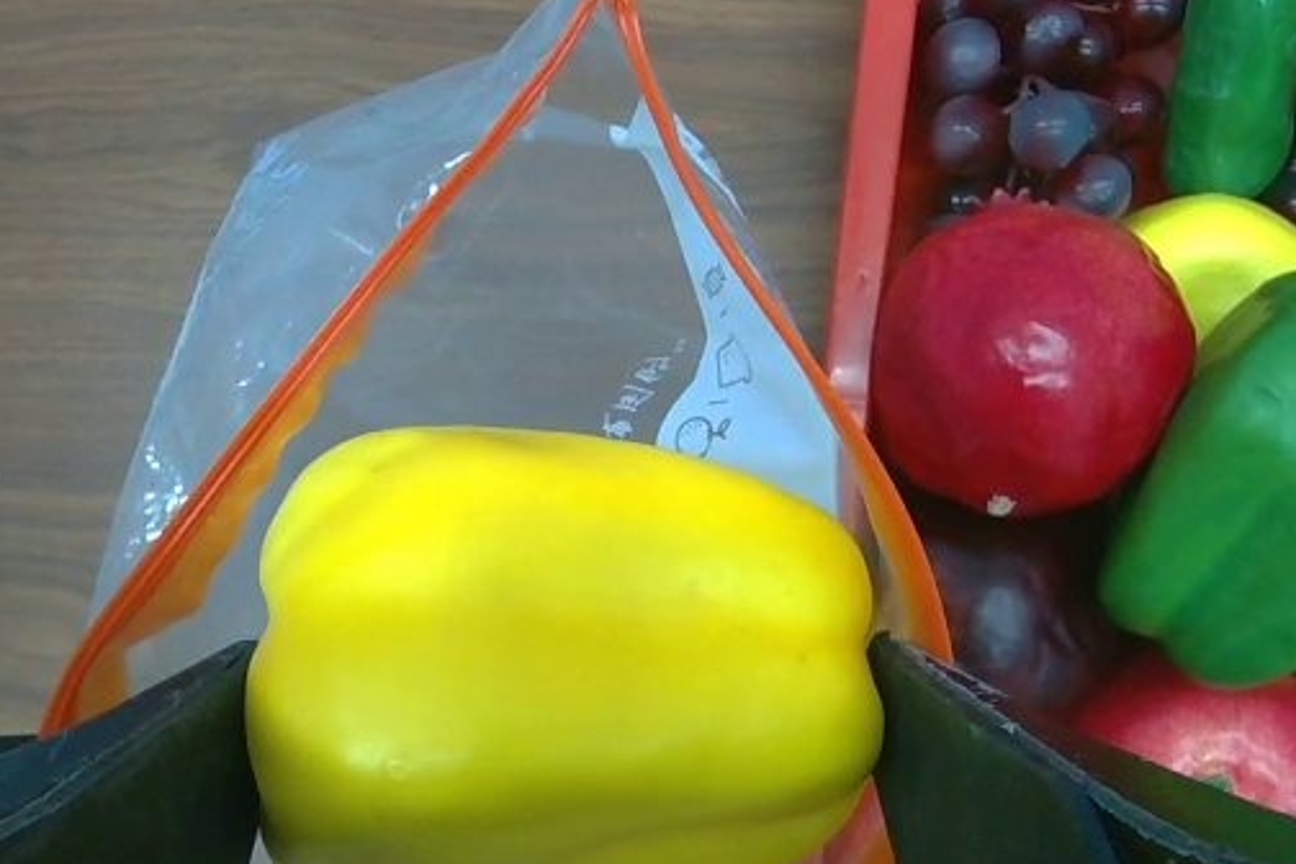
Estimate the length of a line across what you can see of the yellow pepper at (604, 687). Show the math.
Real span ~ 7.9 cm
Endpoints: (248, 687), (873, 687)
Span in pixels = 873 - 248 = 625 px
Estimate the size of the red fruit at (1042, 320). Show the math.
Real span ~ 7.2 cm
Endpoints: (970, 506), (1084, 214)
Span in pixels = sqrt((1084 - 970)**2 + (506 - 214)**2) = 313 px
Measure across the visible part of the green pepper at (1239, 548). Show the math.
Real span ~ 8.8 cm
Endpoints: (1239, 304), (1239, 685)
Span in pixels = 685 - 304 = 381 px
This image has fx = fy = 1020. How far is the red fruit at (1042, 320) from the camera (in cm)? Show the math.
Depth = focal length * real span / span in pixels = 1020 * 7.2 / 313 = 23.5 cm
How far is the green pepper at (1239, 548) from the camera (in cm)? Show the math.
Depth = focal length * real span / span in pixels = 1020 * 8.8 / 381 = 23.6 cm
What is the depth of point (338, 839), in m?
0.12
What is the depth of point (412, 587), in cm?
12.1
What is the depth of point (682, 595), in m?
0.12
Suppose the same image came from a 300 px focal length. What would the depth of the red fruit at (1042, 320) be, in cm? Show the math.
Depth = focal length * real span / span in pixels = 300 * 7.2 / 313 = 6.9 cm
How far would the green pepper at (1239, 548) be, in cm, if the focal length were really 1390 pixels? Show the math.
Depth = focal length * real span / span in pixels = 1390 * 8.8 / 381 = 32.1 cm
